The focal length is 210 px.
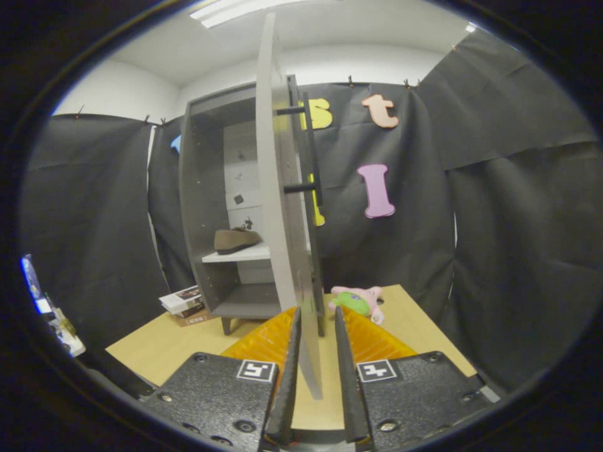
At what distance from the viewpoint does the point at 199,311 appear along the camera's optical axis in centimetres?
76.2

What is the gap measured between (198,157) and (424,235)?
1153mm

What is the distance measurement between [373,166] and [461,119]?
58.3 centimetres

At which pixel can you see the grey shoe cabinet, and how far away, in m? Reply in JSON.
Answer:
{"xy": [203, 188], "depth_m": 0.685}

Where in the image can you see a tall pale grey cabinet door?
(279, 188)

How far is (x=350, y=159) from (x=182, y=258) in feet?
3.861

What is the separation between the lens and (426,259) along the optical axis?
1005mm

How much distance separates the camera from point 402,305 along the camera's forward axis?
2.281 feet

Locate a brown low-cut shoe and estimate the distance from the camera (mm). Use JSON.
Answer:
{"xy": [236, 239], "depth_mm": 664}

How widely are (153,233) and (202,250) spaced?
2.685ft

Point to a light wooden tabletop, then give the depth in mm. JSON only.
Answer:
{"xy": [172, 348], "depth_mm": 510}

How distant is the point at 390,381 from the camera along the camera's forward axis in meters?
0.051

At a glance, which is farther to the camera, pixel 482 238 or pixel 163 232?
pixel 163 232

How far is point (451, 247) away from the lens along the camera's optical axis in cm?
94.6

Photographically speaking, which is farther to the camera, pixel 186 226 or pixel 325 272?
pixel 325 272

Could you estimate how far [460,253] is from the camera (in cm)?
89.3

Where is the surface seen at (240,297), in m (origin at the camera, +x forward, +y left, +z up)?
(0.715, 0.235, -0.306)

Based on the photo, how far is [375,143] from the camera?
0.984m

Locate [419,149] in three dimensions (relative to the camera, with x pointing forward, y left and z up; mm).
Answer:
(953, -658, 513)

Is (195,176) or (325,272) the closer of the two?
(195,176)

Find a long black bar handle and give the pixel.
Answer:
(311, 144)

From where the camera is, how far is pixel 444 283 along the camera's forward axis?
3.226 feet
